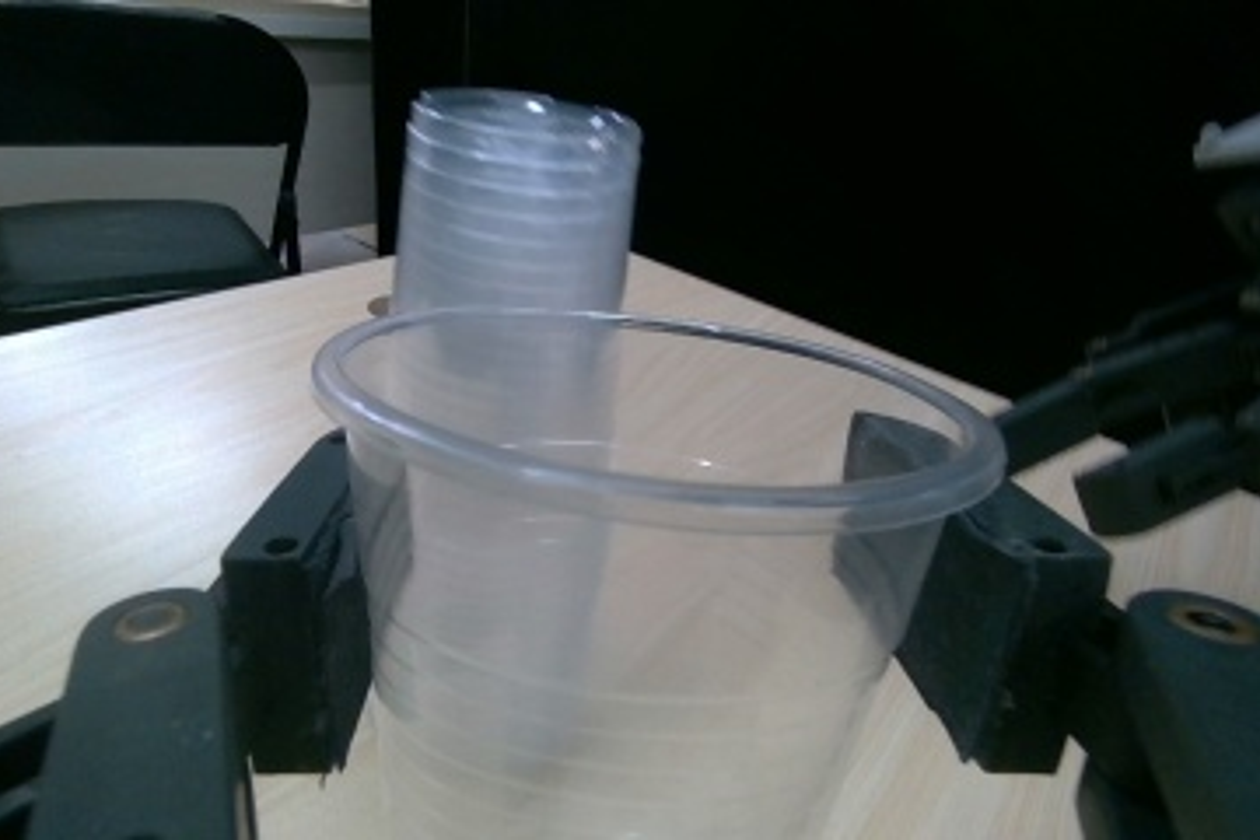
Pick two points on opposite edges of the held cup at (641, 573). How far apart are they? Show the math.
Real span ≈ 5.2 cm
Edge pixels: (365, 573), (922, 573)
Span in pixels = 922 - 365 = 557 px
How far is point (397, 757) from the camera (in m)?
0.080
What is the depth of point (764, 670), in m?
0.065
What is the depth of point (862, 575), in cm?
6.4
